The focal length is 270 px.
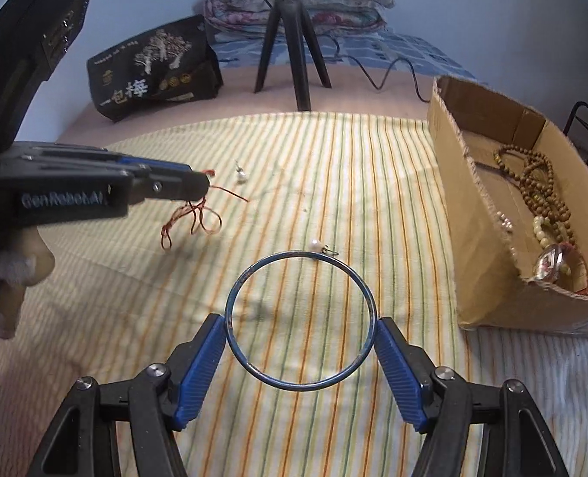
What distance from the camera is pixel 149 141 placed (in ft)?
0.93

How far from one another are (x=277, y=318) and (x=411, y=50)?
1007 millimetres

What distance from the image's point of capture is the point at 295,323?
5.45 inches

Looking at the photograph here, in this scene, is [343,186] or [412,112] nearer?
[343,186]

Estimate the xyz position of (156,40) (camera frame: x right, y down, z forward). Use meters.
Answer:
(-0.215, -0.313, 0.288)

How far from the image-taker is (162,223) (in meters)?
0.19

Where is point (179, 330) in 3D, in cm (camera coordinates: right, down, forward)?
(-6.6, 5.3, 13.7)

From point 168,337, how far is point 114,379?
47mm

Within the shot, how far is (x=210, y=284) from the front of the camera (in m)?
0.16

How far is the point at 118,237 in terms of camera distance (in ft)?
0.61

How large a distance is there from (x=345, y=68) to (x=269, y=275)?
1.522ft

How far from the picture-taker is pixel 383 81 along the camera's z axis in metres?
0.38

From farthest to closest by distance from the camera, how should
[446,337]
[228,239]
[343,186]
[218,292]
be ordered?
[343,186] → [228,239] → [218,292] → [446,337]

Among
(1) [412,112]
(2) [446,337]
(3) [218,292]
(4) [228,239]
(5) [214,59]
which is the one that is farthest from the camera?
(5) [214,59]

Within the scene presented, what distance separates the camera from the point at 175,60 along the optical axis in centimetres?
31.3

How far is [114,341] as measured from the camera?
13.1 cm

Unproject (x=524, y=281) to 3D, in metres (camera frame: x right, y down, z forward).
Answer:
(0.092, 0.016, 0.076)

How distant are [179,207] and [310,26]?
298 mm

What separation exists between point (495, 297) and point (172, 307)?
175 millimetres

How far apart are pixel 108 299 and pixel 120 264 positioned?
0.03m

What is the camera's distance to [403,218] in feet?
0.58

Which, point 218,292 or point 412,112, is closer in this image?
point 218,292

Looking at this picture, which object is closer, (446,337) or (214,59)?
(446,337)
